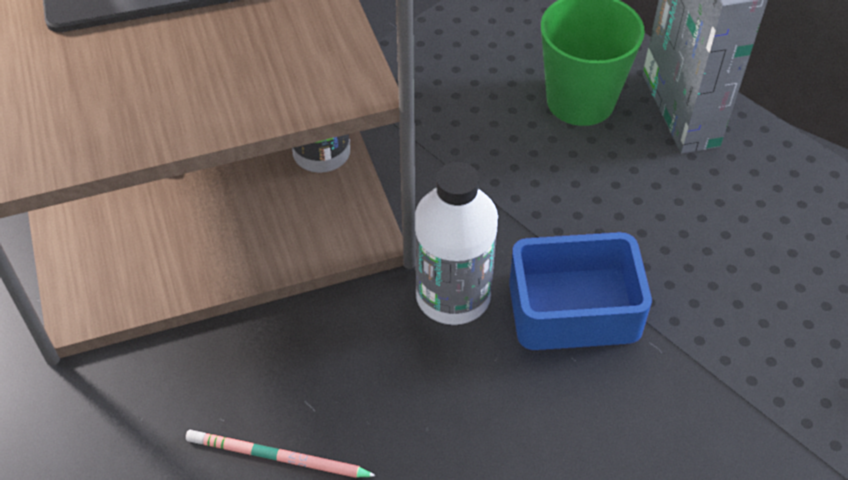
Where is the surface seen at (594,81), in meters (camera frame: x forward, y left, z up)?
(0.926, -0.147, 0.136)

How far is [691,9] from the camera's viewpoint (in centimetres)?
88.6

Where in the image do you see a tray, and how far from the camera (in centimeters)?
(578, 286), 87.1 centimeters

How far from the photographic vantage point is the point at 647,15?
1.326m

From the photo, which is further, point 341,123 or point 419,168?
point 419,168

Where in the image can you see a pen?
[276,454]

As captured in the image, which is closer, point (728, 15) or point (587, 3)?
point (728, 15)

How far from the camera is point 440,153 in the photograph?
963 mm

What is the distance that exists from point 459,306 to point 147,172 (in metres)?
0.261

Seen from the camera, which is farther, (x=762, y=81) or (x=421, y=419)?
(x=762, y=81)

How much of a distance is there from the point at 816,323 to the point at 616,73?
265mm

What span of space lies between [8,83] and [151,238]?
183mm

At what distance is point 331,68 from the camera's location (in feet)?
2.513

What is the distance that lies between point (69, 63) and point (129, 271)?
181mm

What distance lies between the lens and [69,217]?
90.2 cm

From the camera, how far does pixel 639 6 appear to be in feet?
4.344

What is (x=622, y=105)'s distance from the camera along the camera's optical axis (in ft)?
3.278

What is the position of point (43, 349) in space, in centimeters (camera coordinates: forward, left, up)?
(81.2, 28.7, -8.3)

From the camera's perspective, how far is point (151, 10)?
794 mm
